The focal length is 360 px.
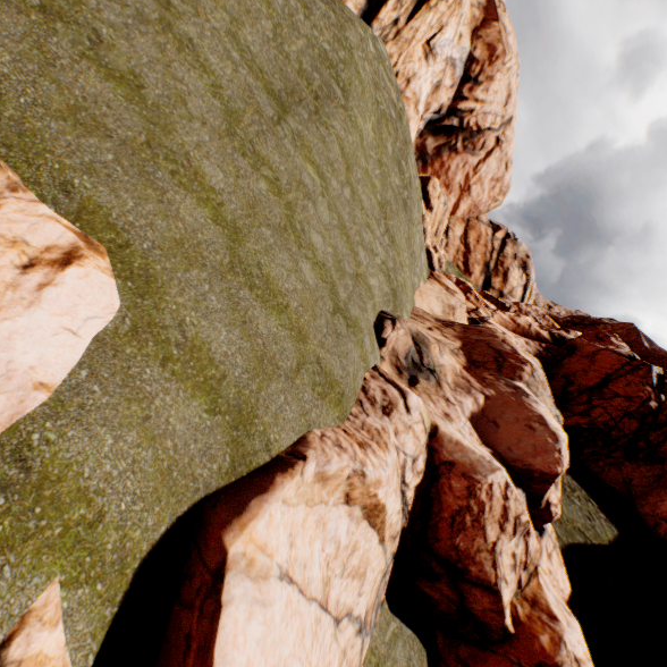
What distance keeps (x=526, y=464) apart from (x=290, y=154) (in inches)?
572

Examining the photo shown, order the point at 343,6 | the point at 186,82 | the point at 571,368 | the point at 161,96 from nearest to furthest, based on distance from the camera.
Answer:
the point at 161,96 < the point at 186,82 < the point at 343,6 < the point at 571,368

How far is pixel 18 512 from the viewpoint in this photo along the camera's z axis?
13.5 feet

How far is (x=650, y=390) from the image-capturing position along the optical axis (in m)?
32.2

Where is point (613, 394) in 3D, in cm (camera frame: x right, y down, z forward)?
(2438, 527, 3254)

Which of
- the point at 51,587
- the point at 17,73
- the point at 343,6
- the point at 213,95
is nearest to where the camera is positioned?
the point at 51,587

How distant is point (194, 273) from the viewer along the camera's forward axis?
748cm

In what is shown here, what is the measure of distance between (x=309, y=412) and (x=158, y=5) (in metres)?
11.5

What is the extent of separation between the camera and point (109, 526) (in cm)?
492

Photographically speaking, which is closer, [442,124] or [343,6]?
[343,6]

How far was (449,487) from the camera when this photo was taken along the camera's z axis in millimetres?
12384

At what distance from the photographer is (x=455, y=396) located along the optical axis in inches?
633

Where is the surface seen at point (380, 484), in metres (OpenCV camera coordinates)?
(1.17, 3.80, 9.27)

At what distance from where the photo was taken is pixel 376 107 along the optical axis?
2153cm

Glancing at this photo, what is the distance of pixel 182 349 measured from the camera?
6.68 m

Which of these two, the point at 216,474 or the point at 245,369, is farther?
the point at 245,369

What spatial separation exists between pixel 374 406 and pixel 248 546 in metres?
6.76

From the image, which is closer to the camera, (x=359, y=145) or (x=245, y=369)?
(x=245, y=369)

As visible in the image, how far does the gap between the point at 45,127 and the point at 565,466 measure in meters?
18.5

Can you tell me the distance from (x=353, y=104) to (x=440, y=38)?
2424 cm

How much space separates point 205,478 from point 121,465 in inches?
63.3

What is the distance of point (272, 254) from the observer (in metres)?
9.92

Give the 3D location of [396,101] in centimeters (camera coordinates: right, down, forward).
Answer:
(438, -1626, 2509)
